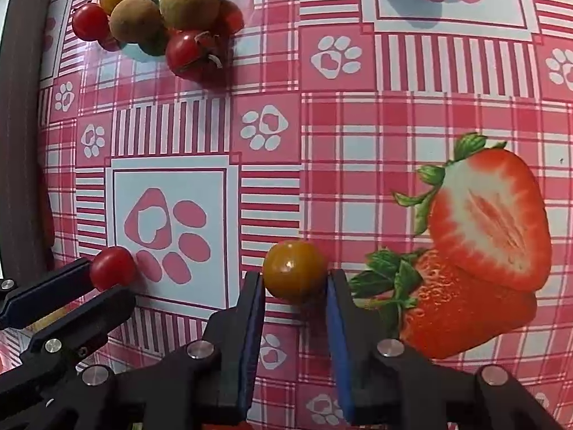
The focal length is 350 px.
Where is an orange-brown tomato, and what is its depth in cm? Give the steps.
Pixel: (293, 270)
Endpoints: (264, 261), (325, 279)
Size in pixels = √((325 - 264)² + (279 - 261)²) = 64 px
True size ≈ 2.1 cm
Distance from the camera = focal length · true size / size in pixels = 350 · 2.1 / 64 = 11.5 cm
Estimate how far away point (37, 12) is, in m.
0.162
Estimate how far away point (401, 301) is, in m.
0.124
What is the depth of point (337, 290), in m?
0.102
